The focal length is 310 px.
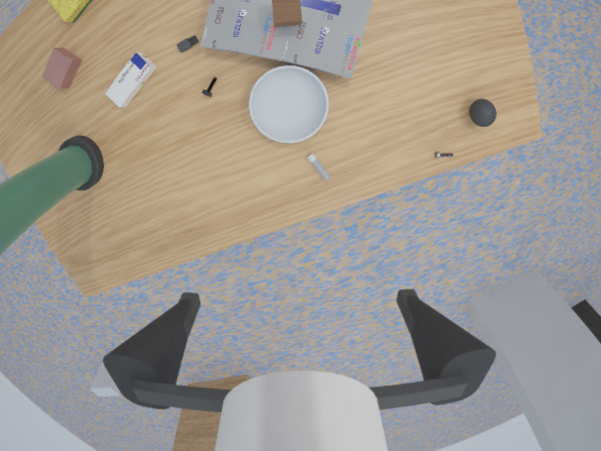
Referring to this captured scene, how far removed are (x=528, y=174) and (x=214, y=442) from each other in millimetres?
2473

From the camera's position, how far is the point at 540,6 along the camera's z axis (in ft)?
3.210

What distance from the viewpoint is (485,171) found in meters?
1.407

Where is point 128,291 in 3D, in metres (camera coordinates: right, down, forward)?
(-1.053, 0.407, 1.684)

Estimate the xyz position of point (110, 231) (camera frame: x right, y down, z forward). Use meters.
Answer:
(-0.332, 0.010, 0.477)

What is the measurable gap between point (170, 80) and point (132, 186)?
0.177 m

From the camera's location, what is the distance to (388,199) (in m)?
1.465

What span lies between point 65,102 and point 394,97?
1.646 ft

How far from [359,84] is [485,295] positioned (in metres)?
1.896

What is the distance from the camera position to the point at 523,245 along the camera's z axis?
1634 millimetres

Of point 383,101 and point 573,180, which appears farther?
point 573,180

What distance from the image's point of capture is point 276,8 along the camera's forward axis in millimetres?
287

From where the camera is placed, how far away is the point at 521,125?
0.412m

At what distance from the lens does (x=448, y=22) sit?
0.343 metres

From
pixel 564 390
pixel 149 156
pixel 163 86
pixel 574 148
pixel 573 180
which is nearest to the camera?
pixel 163 86

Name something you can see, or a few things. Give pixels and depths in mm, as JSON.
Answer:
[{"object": "plug", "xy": [186, 44], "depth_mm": 343}, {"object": "bolt", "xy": [209, 88], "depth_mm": 375}, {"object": "box", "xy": [130, 79], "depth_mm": 348}, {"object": "book", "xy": [300, 44], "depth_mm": 334}, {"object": "bowl", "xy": [289, 104], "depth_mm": 395}, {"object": "block", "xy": [287, 11], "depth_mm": 289}]

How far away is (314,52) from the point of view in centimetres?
33.9

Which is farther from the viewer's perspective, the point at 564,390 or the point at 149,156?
the point at 564,390
